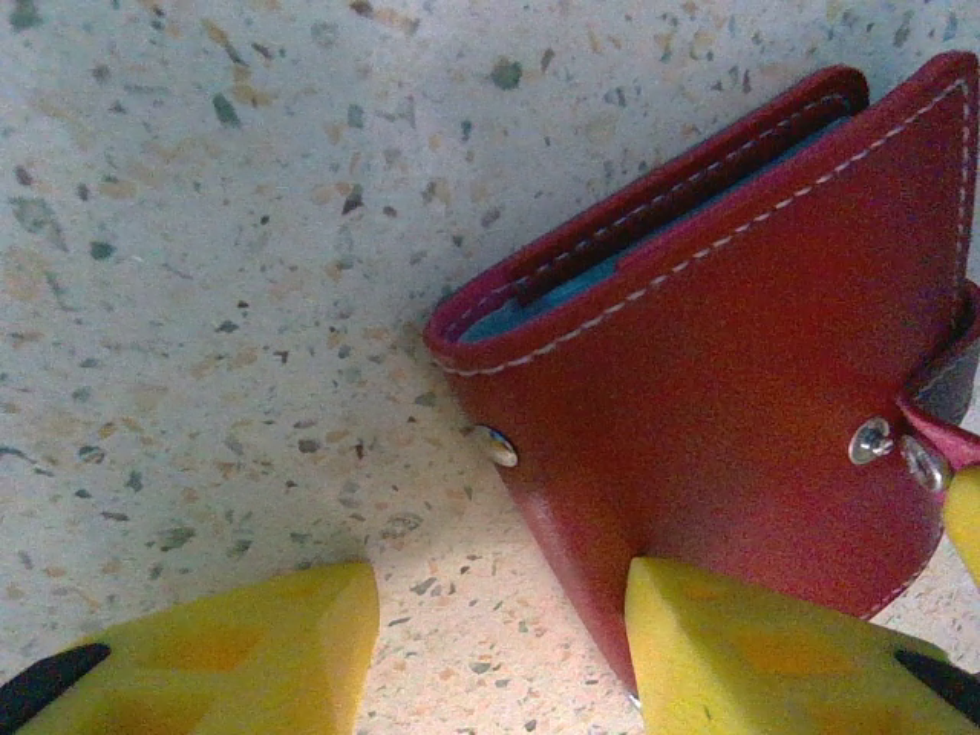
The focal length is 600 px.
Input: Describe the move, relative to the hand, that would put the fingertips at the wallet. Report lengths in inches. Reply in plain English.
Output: The fingertips will meet the wallet after a gripper-frame move of 1.1 inches right, 1.4 inches up and 0.1 inches forward.
